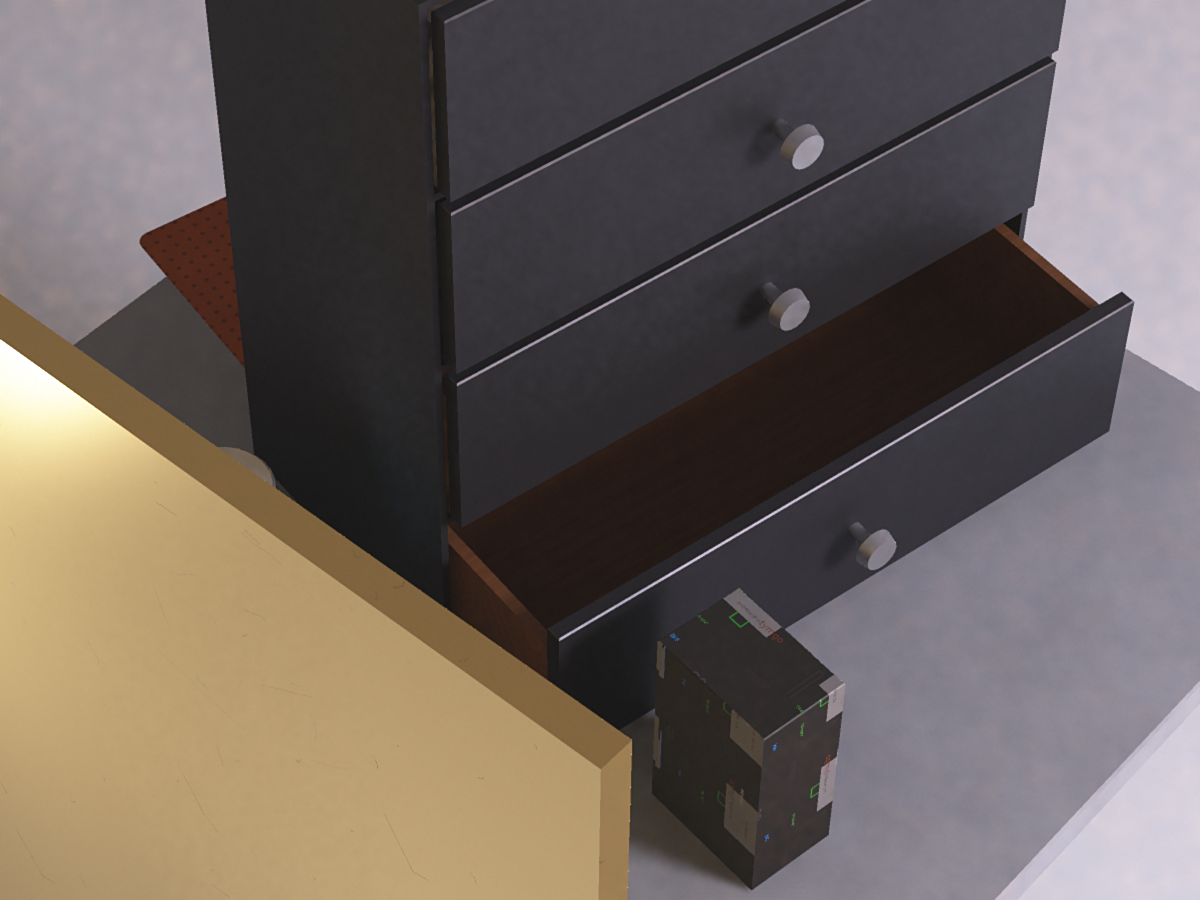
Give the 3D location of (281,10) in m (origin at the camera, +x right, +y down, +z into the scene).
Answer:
(-0.178, -0.246, 1.775)

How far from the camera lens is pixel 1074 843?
8.957 ft

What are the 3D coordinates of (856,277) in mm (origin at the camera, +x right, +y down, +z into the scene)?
(165, -111, 2039)

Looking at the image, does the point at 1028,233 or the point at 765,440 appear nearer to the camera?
the point at 765,440

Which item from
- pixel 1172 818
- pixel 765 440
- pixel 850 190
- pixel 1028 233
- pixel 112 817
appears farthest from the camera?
pixel 1028 233

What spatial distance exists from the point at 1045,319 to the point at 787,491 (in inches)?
11.41

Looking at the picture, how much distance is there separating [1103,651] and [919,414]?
7.98 inches

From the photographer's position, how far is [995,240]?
2.163m

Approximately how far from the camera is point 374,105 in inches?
68.13

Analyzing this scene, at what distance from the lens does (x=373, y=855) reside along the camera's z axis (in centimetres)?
152.8

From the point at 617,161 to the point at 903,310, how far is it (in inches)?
19.59

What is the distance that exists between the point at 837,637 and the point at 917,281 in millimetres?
324

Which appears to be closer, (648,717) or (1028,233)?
(648,717)

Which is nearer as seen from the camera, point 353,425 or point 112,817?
point 112,817

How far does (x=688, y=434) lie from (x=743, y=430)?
38 millimetres

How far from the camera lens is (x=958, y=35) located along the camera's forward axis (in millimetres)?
1938

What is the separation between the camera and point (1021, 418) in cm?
208.2

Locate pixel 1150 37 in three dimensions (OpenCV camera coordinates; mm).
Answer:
(593, -444, 3422)

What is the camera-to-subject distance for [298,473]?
2.106m

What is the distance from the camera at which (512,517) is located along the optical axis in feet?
6.948

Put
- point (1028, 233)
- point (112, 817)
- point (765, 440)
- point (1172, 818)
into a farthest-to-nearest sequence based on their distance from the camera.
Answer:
point (1028, 233) > point (1172, 818) > point (765, 440) > point (112, 817)

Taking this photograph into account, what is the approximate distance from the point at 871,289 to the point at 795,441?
0.150 m

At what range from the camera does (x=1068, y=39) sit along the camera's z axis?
3.419m
